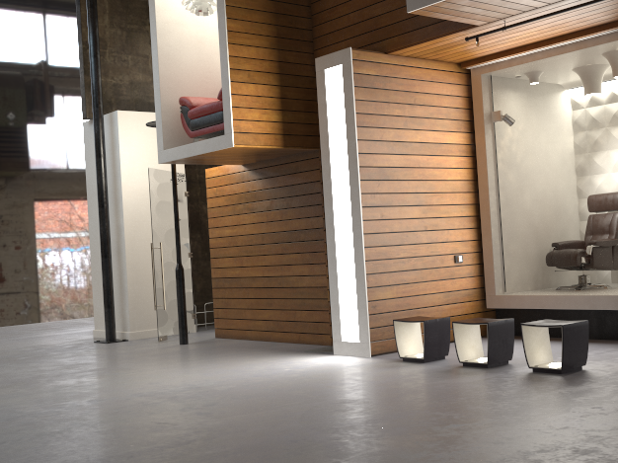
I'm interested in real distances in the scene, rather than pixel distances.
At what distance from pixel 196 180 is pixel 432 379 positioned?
25.4 ft

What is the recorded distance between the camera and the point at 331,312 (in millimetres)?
9060

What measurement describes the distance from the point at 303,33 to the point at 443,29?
204 centimetres

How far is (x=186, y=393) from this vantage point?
7.16m

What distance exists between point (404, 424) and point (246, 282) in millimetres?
5999

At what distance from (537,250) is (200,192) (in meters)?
5.91

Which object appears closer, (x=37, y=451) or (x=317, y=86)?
(x=37, y=451)

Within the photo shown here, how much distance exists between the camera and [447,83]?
376 inches

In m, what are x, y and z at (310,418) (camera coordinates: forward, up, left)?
(5.74, -1.22, -0.01)

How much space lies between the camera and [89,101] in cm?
1288

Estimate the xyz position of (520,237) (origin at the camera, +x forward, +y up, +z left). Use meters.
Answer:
(9.89, -0.07, -2.42)

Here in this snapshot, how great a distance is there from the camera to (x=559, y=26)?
8171 millimetres

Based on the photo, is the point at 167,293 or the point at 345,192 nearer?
the point at 345,192

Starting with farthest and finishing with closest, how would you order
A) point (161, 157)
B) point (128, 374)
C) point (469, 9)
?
point (161, 157)
point (128, 374)
point (469, 9)

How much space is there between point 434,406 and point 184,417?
5.68 ft

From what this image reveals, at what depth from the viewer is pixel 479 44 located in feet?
26.6

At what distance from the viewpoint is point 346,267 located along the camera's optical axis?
8852 mm

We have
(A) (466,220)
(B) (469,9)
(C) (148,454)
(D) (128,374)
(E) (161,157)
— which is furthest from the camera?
(E) (161,157)

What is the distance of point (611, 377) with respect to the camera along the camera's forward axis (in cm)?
646

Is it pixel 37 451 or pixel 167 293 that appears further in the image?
pixel 167 293

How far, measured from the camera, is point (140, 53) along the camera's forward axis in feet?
44.1

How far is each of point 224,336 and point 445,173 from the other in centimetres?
393

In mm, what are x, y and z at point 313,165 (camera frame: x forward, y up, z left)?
(9987, 755, -53)
